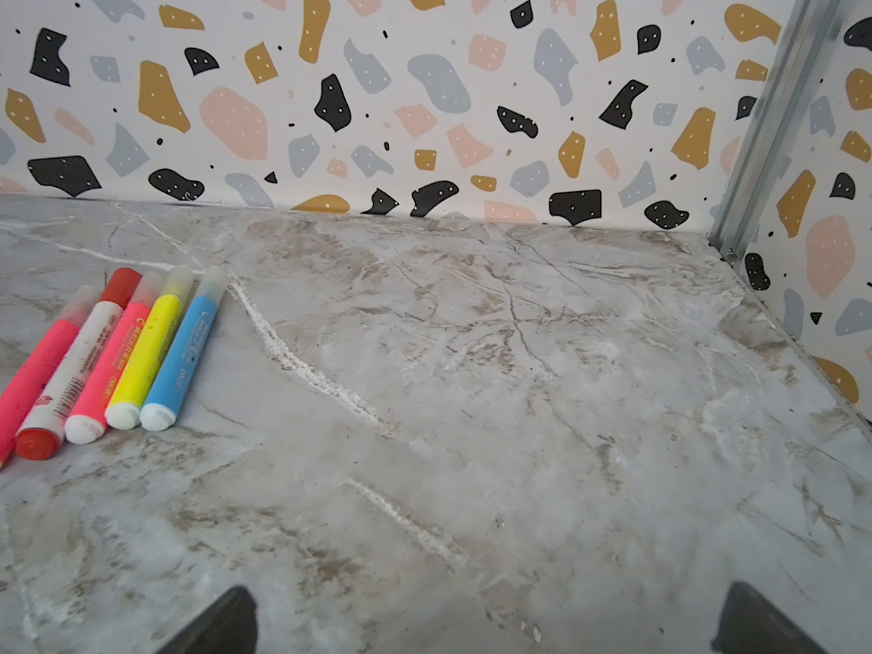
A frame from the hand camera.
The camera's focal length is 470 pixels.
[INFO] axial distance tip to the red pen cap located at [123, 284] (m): 0.233
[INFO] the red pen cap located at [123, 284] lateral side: left
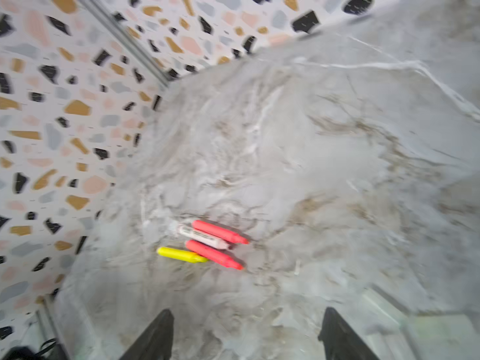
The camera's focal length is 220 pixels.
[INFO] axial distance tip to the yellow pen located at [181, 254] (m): 0.225
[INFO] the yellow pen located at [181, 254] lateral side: left
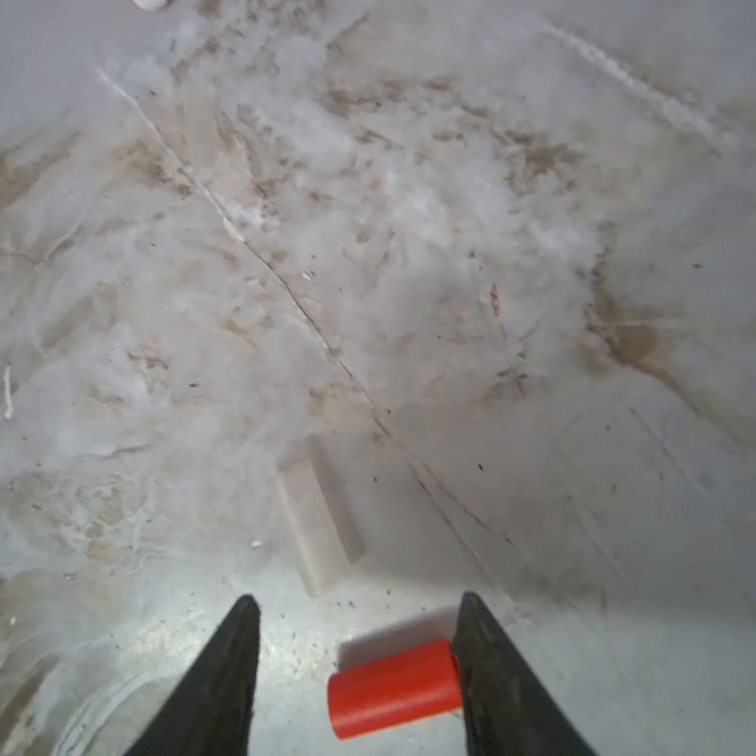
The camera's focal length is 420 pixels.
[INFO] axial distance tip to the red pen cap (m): 0.009
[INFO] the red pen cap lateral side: right
